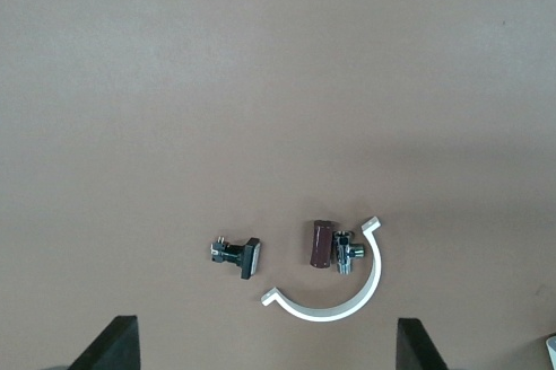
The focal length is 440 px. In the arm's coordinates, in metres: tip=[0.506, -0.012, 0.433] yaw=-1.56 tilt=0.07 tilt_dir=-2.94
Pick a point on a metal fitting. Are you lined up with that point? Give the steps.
Metal fitting: pixel (345, 253)
Going straight down, the gripper lands at: (283, 173)
Error right in the picture ≈ 0.083 m
Error up in the picture ≈ -0.111 m
Picture right, in the arm's axes = (cos(yaw), sin(yaw)) = (cos(-1.56), sin(-1.56)) = (0.011, -1.000)
Picture up, in the arm's axes = (-sin(yaw), cos(yaw)) = (1.000, 0.011)
Move = error right × picture right + error up × picture up = 0.083 × (0.011, -1.000) + (-0.111) × (1.000, 0.011) = (-0.110, -0.084) m
Goal = tip + move = (0.506, -0.012) + (-0.110, -0.084) = (0.396, -0.096) m
Length of the move = √((-0.110)² + (-0.084)²) = 0.138 m
Lined up (within 0.02 m)? 0.138 ≥ 0.02, so no
